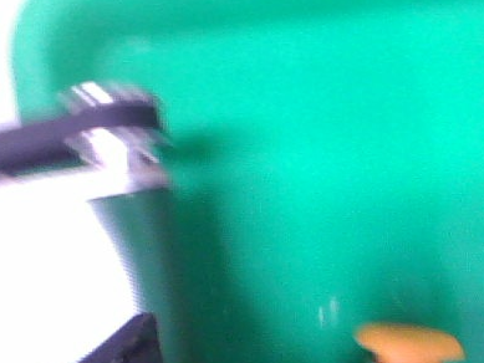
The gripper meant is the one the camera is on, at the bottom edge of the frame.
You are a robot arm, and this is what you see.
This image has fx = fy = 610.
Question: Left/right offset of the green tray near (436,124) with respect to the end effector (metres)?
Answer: 0.041 m to the right

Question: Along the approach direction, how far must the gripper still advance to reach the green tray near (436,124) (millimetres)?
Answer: 153 mm

